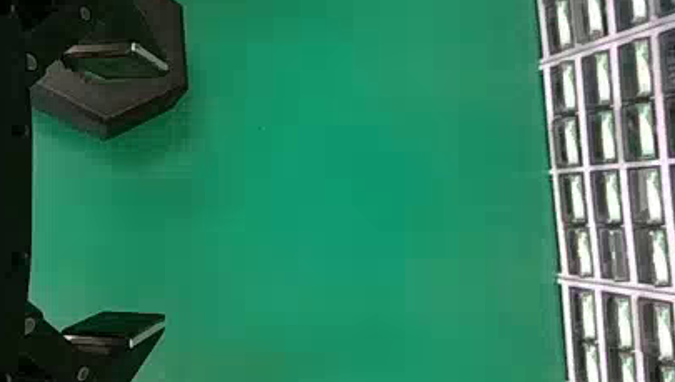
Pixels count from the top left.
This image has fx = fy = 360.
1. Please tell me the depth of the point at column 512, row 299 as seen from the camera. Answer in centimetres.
Somewhere near 49.2 centimetres.
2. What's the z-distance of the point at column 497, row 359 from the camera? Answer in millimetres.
474 millimetres or so.
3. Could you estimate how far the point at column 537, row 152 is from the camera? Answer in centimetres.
It's 53.9 centimetres away.
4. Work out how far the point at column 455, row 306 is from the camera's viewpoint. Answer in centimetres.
Estimated at 42.8 centimetres.
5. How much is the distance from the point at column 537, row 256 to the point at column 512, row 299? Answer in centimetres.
approx 8.4 centimetres
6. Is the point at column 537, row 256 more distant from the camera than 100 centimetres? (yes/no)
no
